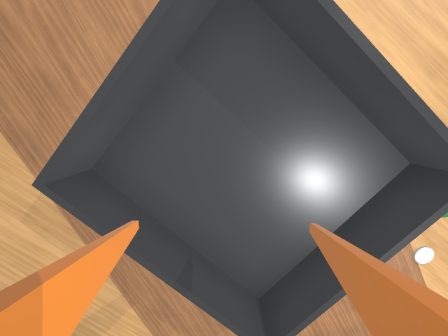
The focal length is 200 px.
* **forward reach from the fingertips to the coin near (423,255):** 8.9 cm
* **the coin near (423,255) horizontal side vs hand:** Right
